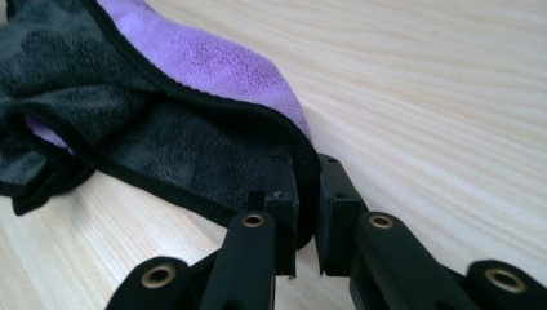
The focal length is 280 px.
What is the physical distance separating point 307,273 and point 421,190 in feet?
0.229

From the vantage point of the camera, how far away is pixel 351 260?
75mm

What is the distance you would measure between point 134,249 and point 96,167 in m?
0.060

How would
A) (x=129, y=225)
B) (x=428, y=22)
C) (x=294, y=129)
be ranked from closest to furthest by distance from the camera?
(x=294, y=129), (x=129, y=225), (x=428, y=22)

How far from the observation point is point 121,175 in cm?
16.8

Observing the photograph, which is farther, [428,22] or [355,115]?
[428,22]

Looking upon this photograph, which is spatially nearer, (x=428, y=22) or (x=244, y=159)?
(x=244, y=159)

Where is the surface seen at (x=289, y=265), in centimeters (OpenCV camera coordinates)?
(0.5, 3.0, 7.7)

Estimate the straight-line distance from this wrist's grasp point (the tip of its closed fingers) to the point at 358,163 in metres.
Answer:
0.056

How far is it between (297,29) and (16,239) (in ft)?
0.772

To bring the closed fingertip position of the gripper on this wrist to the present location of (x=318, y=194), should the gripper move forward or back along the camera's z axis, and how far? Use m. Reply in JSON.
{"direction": "back", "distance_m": 0.024}

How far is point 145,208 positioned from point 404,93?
17.0 centimetres

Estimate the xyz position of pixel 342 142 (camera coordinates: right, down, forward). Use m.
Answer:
(0.040, -0.007, 0.162)

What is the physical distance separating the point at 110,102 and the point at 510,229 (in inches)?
8.57

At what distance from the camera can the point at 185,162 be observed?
0.162m

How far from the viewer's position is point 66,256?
15.3 centimetres

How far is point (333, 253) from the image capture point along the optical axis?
76 millimetres

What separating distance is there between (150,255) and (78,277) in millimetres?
40

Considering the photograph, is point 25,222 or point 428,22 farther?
point 428,22

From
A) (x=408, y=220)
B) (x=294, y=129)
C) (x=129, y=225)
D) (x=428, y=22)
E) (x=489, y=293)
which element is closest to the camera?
(x=489, y=293)

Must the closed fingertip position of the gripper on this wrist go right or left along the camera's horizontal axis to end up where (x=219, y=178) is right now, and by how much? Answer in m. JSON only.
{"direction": "left", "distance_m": 0.037}

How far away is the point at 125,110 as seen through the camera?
170mm

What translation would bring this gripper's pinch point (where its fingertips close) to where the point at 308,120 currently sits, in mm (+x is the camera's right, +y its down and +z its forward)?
(13, -28, 62)

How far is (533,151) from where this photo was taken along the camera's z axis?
0.462 feet

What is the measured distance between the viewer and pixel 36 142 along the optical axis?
156mm

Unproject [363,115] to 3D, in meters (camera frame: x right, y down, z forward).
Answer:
(0.054, -0.024, 0.170)

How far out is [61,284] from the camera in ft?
0.476
